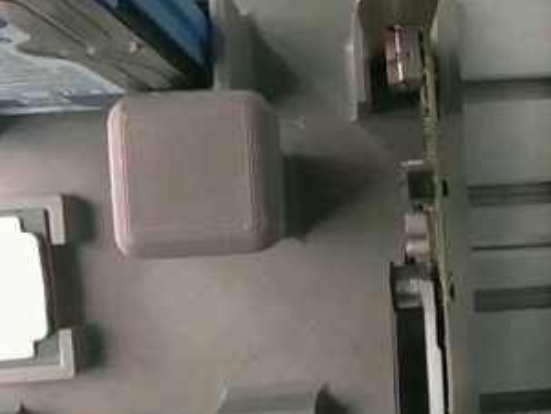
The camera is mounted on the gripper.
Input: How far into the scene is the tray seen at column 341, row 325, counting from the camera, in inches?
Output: Roughly 10.5 in.
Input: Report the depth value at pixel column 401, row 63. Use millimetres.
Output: Roughly 188 mm.
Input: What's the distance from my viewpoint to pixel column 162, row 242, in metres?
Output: Roughly 0.131 m.
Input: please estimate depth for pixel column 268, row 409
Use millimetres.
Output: Roughly 250 mm.
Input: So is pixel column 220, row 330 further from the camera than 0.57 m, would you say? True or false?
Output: False.
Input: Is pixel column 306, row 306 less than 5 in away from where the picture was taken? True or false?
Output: False.
